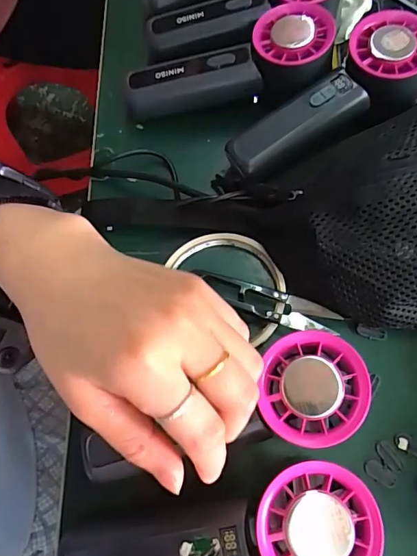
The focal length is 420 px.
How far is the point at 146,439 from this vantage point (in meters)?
0.18

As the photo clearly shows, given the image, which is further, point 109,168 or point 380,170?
point 109,168

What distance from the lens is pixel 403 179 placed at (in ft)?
0.75

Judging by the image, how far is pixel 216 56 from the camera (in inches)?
12.26

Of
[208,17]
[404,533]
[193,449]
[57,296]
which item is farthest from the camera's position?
[208,17]

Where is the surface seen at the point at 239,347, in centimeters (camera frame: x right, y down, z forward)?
(1.4, 3.0, 18.4)

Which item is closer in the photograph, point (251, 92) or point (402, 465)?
point (402, 465)

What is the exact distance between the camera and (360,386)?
211 millimetres

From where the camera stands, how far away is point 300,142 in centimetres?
29.2

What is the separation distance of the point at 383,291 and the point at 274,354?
0.08 meters

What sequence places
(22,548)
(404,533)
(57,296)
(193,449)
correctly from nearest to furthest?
1. (193,449)
2. (57,296)
3. (404,533)
4. (22,548)

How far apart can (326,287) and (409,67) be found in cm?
16.2

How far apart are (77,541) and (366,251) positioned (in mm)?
219

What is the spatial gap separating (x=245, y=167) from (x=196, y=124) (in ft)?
0.23

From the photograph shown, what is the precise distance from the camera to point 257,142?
0.29 meters

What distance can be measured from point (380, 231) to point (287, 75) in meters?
0.14

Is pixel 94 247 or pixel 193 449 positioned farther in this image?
pixel 94 247

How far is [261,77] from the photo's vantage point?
0.31m

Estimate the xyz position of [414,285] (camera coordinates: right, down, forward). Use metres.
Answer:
(0.120, 0.004, 0.238)

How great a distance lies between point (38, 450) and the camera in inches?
12.46

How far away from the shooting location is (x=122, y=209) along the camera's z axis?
0.31 meters

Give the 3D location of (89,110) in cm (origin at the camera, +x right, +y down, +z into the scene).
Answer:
(-33.3, -47.3, 122.4)

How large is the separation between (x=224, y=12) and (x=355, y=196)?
195 millimetres
